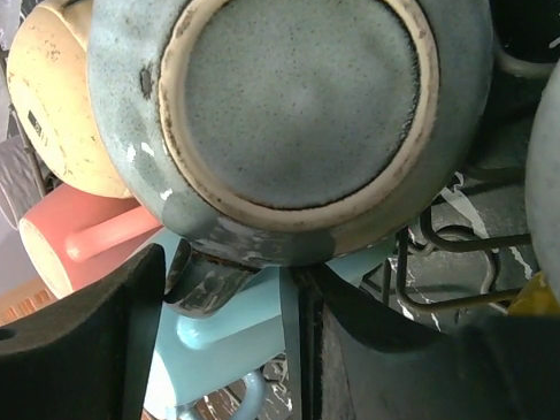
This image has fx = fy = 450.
is the camera less than 9 in away from the spot at (363, 177)
=> yes
I'm trying to tell which is farther from the camera, the spot at (214, 244) or the spot at (391, 331).
=> spot at (214, 244)
does the spot at (426, 147) exceed 5.5 in in distance from the camera
=> no
Find the depth of the spot at (102, 104). Use inches. Number only.
=> 3.7
Checking: how far is the spot at (235, 21) from my camera right now? Use inches. Number only.
=> 3.1
